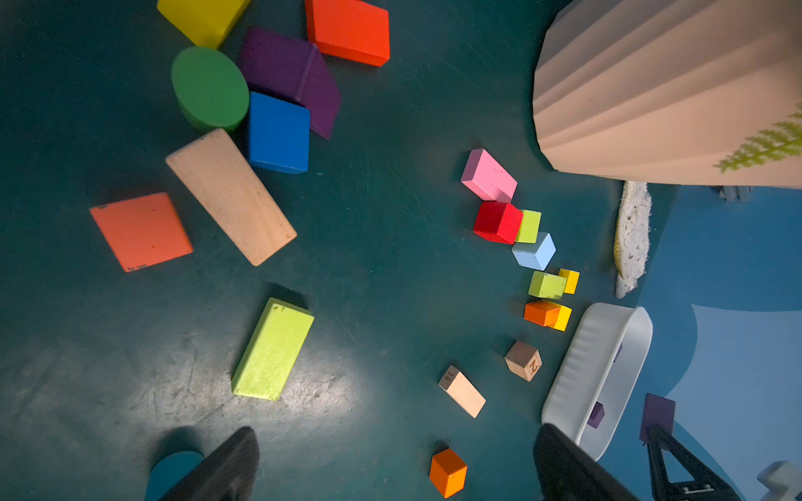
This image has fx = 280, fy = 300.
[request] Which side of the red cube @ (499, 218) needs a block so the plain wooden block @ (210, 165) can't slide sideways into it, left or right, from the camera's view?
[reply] left
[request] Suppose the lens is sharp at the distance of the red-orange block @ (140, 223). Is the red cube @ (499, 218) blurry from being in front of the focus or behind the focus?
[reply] behind the focus
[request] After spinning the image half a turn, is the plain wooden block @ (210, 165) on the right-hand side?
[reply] yes
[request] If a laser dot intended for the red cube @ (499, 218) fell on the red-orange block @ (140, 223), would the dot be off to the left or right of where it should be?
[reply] left
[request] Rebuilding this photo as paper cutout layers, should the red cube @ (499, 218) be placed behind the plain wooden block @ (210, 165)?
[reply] yes
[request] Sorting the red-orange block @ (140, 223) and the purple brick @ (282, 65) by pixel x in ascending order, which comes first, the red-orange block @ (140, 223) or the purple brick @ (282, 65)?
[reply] the red-orange block
